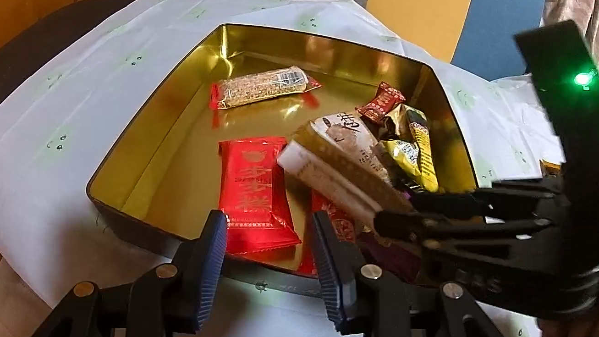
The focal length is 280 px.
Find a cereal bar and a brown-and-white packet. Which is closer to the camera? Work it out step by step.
Cereal bar: at (261, 88), depth ≈ 28.4 cm
Brown-and-white packet: at (338, 171), depth ≈ 20.2 cm
Depths: 20.2 < 28.4
Closer to the camera: brown-and-white packet
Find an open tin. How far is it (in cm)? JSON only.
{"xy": [435, 79], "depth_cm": 28.5}
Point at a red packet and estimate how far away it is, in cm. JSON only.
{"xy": [254, 185], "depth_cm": 21.2}
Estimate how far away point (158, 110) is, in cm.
23.6
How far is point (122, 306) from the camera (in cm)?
6.5
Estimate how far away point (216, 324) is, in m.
0.15
